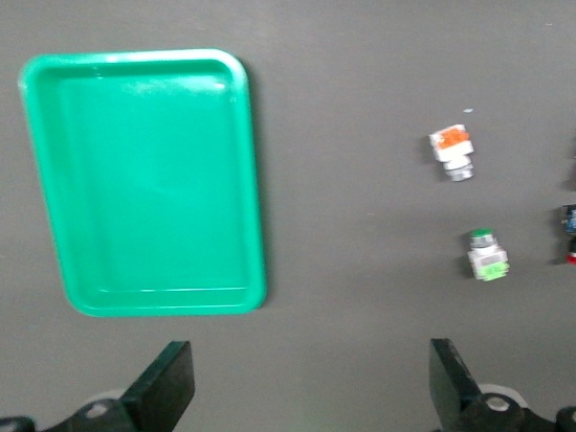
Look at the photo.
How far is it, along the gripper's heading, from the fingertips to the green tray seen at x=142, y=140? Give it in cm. It's 35.8 cm.
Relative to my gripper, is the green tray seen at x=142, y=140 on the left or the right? Pretty sure it's left.
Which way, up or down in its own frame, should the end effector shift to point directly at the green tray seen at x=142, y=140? Go up.
